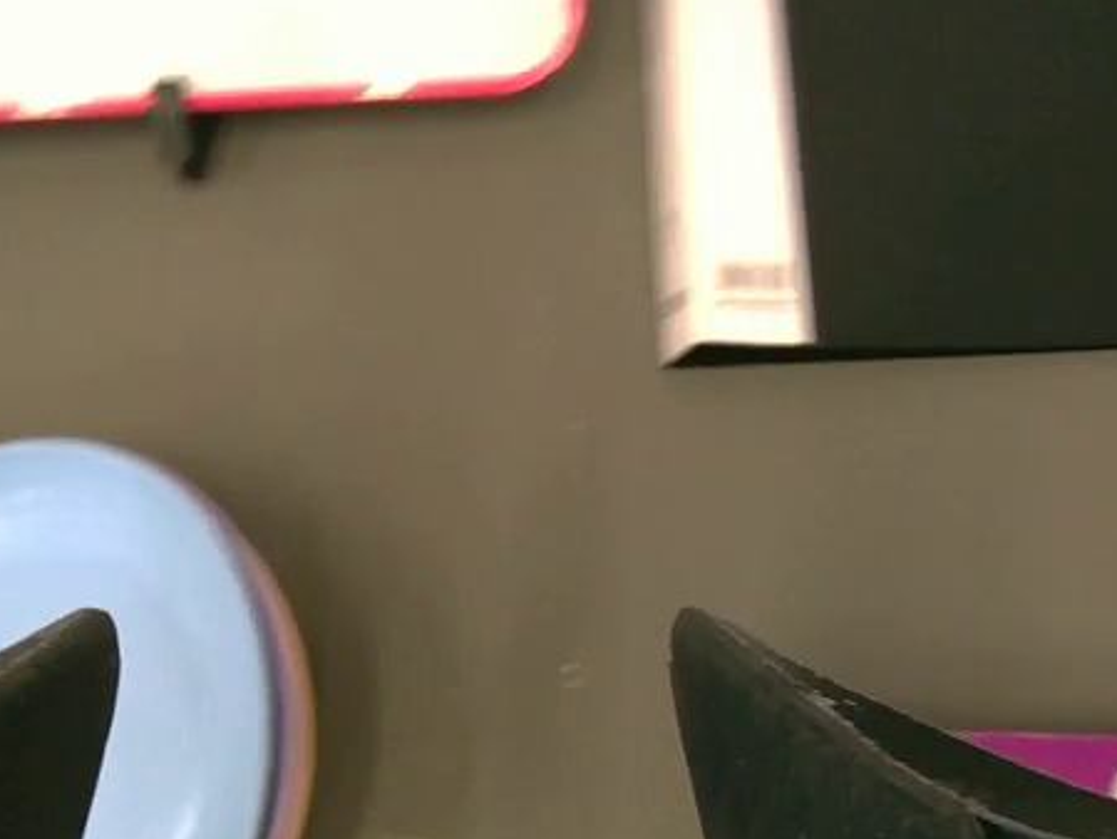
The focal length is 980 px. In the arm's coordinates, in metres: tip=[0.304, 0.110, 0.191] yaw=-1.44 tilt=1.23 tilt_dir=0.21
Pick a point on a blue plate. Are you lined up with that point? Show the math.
Blue plate: at (11, 537)
Going straight down, the gripper lands at: (505, 746)
Error right in the picture ≈ -0.169 m
Error up in the picture ≈ 0.071 m
Picture right, in the arm's axes = (cos(yaw), sin(yaw)) = (cos(-1.44), sin(-1.44)) = (0.130, -0.991)
Picture up, in the arm's axes = (-sin(yaw), cos(yaw)) = (0.991, 0.130)
Move = error right × picture right + error up × picture up = -0.169 × (0.130, -0.991) + 0.071 × (0.991, 0.130) = (0.048, 0.177) m
Goal = tip + move = (0.304, 0.110) + (0.048, 0.177) = (0.352, 0.287) m
Length of the move = √(0.048² + 0.177²) = 0.183 m
Lined up (within 0.02 m)? 0.183 ≥ 0.02, so no
